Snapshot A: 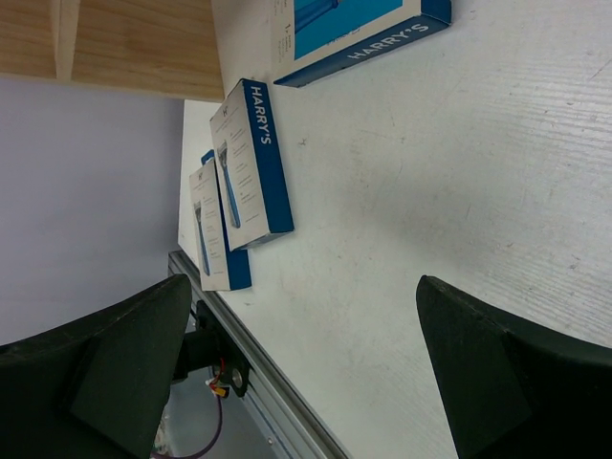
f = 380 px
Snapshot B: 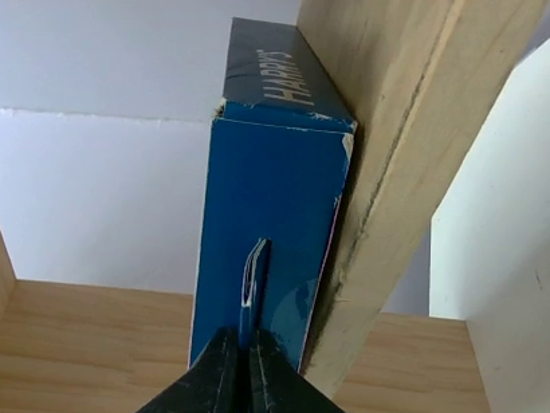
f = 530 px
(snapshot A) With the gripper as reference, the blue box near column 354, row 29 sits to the right.
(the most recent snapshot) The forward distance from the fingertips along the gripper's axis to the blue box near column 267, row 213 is 1.1 centimetres.
